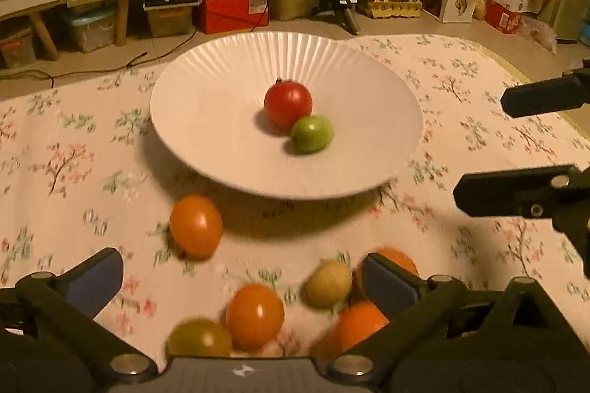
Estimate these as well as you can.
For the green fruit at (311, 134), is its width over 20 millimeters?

Yes.

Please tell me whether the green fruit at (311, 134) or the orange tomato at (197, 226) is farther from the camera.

The green fruit.

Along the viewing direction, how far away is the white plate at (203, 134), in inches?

10.8 inches.

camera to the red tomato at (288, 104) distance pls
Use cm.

28.9 centimeters.

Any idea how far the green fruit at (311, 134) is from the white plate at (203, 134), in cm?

7.9 centimeters.

